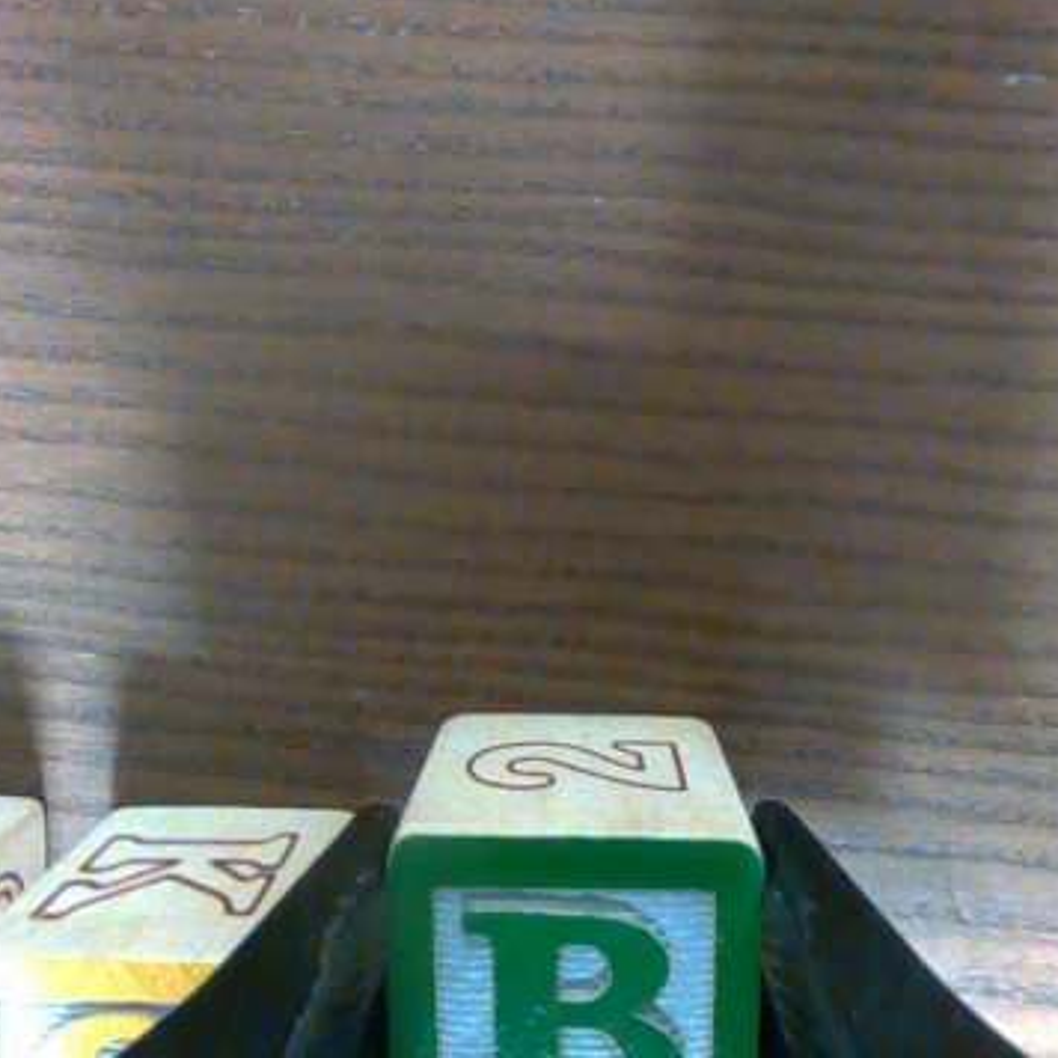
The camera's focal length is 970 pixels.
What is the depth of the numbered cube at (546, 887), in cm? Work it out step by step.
Physical size ≈ 2.9 cm
Opposite edges: (390, 887), (759, 887)
Size in pixels = 759 − 390 = 369 px
Depth = focal length × physical size / size in pixels = 970 × 2.9 / 369 = 7.6 cm
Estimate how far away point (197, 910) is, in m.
0.087
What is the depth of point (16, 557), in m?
0.105
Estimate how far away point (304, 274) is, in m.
0.100
